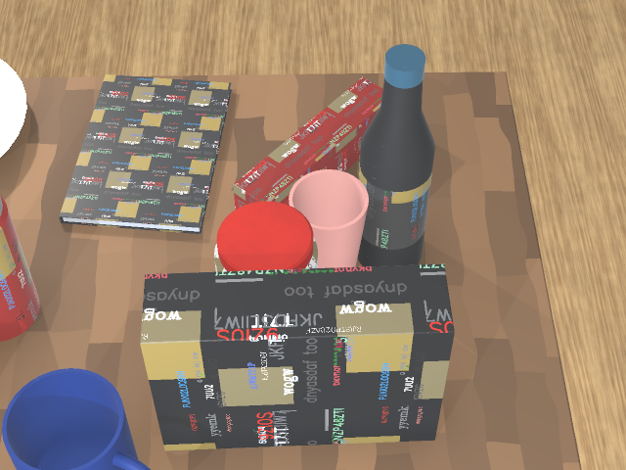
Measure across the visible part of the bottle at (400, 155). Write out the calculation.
Actual size ≈ 5.8 cm
Opposite edges: (360, 153), (433, 157)
Apparent size = √((433 − 360)² + (157 − 153)²) = 73 px
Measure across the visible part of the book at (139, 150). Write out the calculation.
Actual size ≈ 13.4 cm
Opposite edges: (84, 139), (214, 167)
Apparent size = √((214 − 84)² + (167 − 139)²) = 133 px
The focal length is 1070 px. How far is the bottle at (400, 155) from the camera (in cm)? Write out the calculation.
Distance from the camera = focal length × actual size / apparent size = 1070 × 5.8 / 73 = 85.0 cm
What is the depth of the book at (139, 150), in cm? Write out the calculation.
Distance from the camera = focal length × actual size / apparent size = 1070 × 13.4 / 133 = 107.8 cm
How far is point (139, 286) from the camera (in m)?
0.944
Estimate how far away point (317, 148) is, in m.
0.980
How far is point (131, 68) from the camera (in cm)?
244.9
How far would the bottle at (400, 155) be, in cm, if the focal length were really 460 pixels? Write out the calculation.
Distance from the camera = focal length × actual size / apparent size = 460 × 5.8 / 73 = 36.5 cm
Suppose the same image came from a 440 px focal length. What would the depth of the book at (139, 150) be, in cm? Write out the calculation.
Distance from the camera = focal length × actual size / apparent size = 440 × 13.4 / 133 = 44.3 cm
